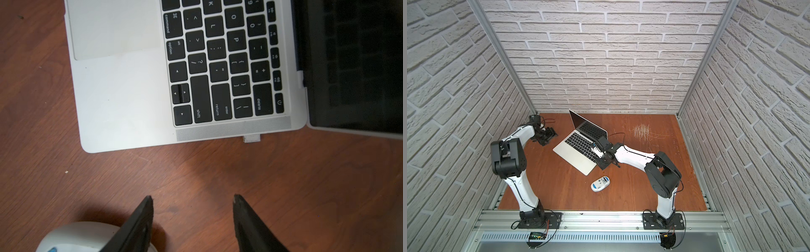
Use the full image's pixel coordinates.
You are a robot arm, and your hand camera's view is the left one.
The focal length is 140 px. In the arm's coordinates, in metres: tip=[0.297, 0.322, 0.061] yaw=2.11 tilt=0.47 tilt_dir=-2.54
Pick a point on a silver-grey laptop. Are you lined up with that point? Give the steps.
Silver-grey laptop: at (122, 91)
Spot straight below the gripper: (197, 178)
Offset right in the image ≈ -0.076 m
Offset up in the image ≈ 0.080 m
Image right, in the arm's axes = (cos(yaw), sin(yaw)) = (cos(2.11), sin(2.11)) = (-0.513, 0.858)
Image up, in the arm's axes = (-sin(yaw), cos(yaw)) = (-0.858, -0.513)
Move = offset right × image right + offset up × image up = -0.076 × (-0.513, 0.858) + 0.080 × (-0.858, -0.513) = (-0.030, -0.106) m
Target = tip + move = (0.297, 0.322) + (-0.030, -0.106) = (0.267, 0.216) m
Length of the move = √((-0.030)² + (-0.106)²) = 0.110 m
Lined up (within 0.02 m)? 0.110 ≥ 0.02, so no
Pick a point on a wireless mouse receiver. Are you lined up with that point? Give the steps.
Wireless mouse receiver: at (252, 138)
Spot straight below the gripper: (197, 178)
Offset right in the image ≈ 0.053 m
Offset up in the image ≈ 0.037 m
Image right, in the arm's axes = (cos(yaw), sin(yaw)) = (cos(2.11), sin(2.11)) = (-0.513, 0.858)
Image up, in the arm's axes = (-sin(yaw), cos(yaw)) = (-0.858, -0.513)
Move = offset right × image right + offset up × image up = 0.053 × (-0.513, 0.858) + 0.037 × (-0.858, -0.513) = (-0.059, 0.026) m
Target = tip + move = (0.297, 0.322) + (-0.059, 0.026) = (0.238, 0.348) m
Length of the move = √((-0.059)² + 0.026²) = 0.064 m
Lined up (within 0.02 m)? 0.064 ≥ 0.02, so no
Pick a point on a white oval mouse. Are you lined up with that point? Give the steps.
White oval mouse: at (83, 236)
Spot straight below the gripper: (197, 178)
Offset right in the image ≈ -0.101 m
Offset up in the image ≈ -0.042 m
Image right, in the arm's axes = (cos(yaw), sin(yaw)) = (cos(2.11), sin(2.11)) = (-0.513, 0.858)
Image up, in the arm's axes = (-sin(yaw), cos(yaw)) = (-0.858, -0.513)
Move = offset right × image right + offset up × image up = -0.101 × (-0.513, 0.858) + (-0.042) × (-0.858, -0.513) = (0.088, -0.065) m
Target = tip + move = (0.297, 0.322) + (0.088, -0.065) = (0.385, 0.257) m
Length of the move = √(0.088² + (-0.065)²) = 0.109 m
Lined up (within 0.02 m)? 0.109 ≥ 0.02, so no
